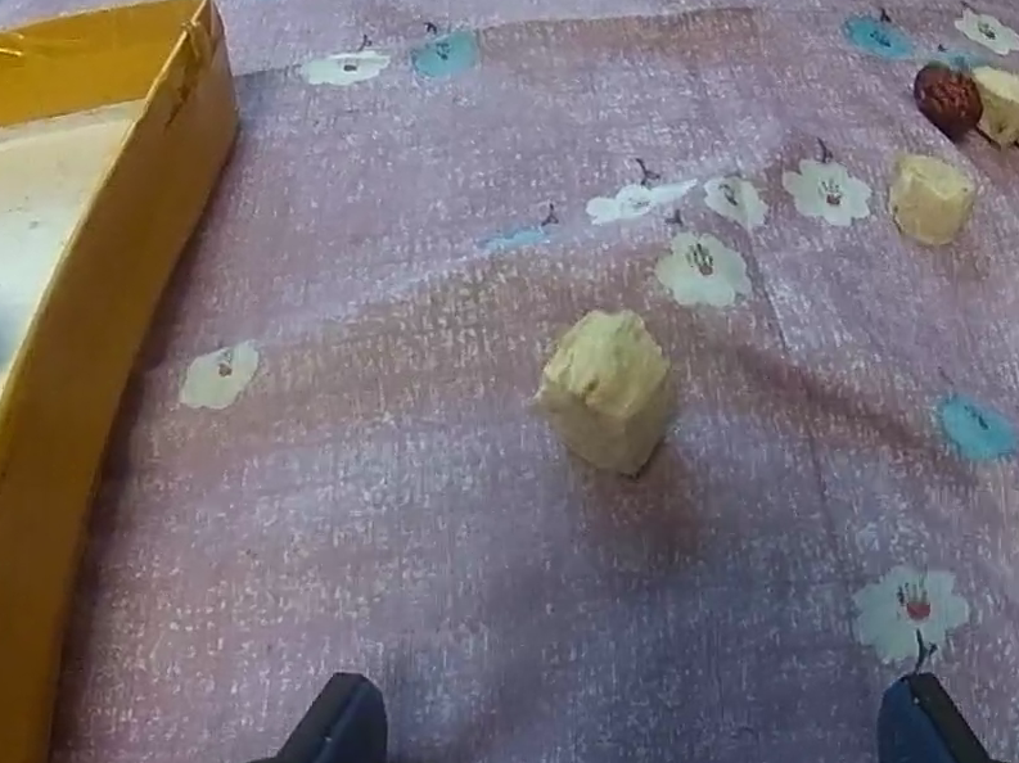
Seen by the camera, which item is not farther right, the red date or the pale block near (607, 389)?
Answer: the pale block
If the robot shifts sideways to the camera's right, does it go toward or away from the red date?
Answer: toward
